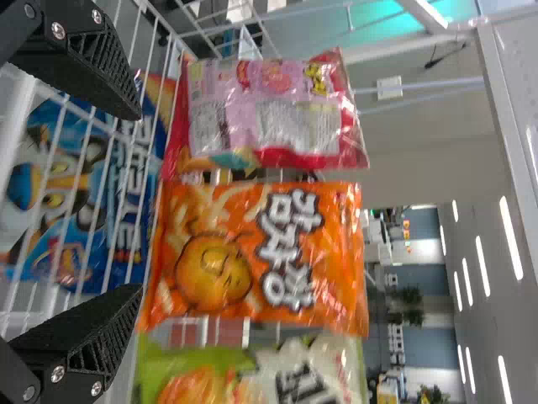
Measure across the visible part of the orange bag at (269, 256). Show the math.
Real size ~ 21.6 cm
Edge pixels: (153, 252), (362, 260)
Apparent size = sqrt((362 - 153)**2 + (260 - 252)**2) = 209 px
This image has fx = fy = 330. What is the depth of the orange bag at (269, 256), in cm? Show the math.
Distance = focal length * real size / apparent size = 330 * 21.6 / 209 = 34.1 cm
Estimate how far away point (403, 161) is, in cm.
163.5
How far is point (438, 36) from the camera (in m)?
0.403
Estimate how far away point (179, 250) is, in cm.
31.9
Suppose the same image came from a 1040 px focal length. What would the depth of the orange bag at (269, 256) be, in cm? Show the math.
Distance = focal length * real size / apparent size = 1040 * 21.6 / 209 = 107.5 cm
